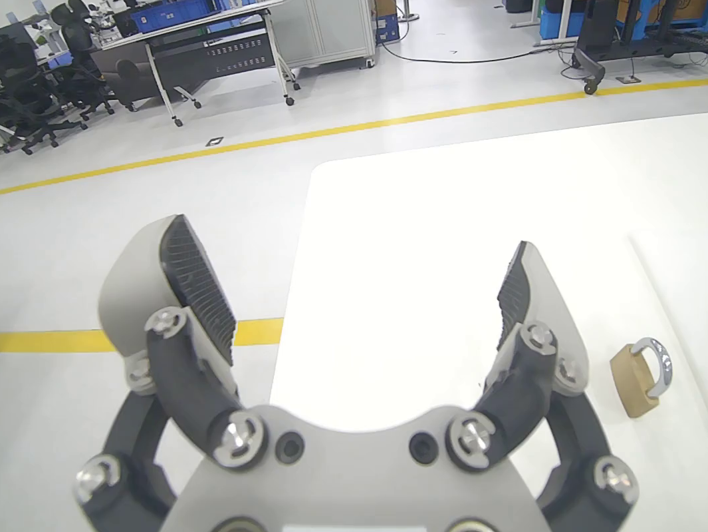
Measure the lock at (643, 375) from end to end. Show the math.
True size ≈ 4.4 cm
Edges: (631, 343), (656, 406)
Apparent size = √((656 - 631)² + (406 - 343)²) = 68 px
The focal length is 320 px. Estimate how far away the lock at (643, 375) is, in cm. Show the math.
Depth = focal length × true size / apparent size = 320 × 4.4 / 68 = 20.7 cm
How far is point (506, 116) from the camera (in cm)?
192.3
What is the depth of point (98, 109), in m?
3.87
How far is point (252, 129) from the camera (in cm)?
245.6
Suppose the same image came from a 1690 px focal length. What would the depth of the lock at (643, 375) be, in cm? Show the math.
Depth = focal length × true size / apparent size = 1690 × 4.4 / 68 = 109.4 cm
